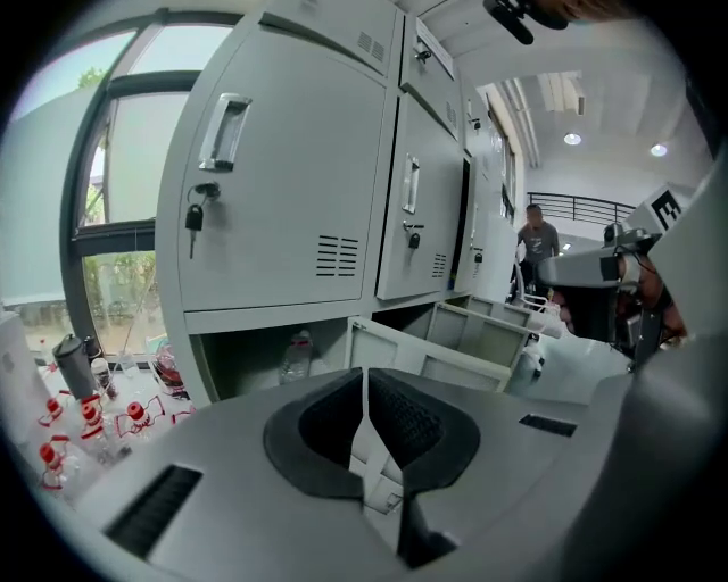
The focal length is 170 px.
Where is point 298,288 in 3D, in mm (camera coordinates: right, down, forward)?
(-92, 1, 232)

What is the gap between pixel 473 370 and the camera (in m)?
0.19

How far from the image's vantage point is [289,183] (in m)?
0.19

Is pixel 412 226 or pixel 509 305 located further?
pixel 509 305

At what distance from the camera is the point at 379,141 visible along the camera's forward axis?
244 millimetres

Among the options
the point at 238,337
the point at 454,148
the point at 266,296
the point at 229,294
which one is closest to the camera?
the point at 229,294

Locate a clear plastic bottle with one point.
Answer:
(295, 355)

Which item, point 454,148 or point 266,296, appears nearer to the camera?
point 266,296

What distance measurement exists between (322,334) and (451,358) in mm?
345

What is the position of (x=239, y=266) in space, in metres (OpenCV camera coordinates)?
(-0.150, -0.026, 0.179)

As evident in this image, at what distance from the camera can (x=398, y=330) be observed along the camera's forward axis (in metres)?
0.62

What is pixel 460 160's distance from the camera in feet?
1.30

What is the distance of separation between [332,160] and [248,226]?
5.81 inches

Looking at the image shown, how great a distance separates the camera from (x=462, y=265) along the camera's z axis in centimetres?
46.2

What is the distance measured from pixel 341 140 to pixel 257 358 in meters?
0.55

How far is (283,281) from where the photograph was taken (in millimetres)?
217

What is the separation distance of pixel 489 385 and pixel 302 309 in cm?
28.1

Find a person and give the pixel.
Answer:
(537, 244)

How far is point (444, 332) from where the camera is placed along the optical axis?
0.47m

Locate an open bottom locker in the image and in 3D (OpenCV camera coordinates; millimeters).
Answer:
[267, 364], at (-267, 213, 416)
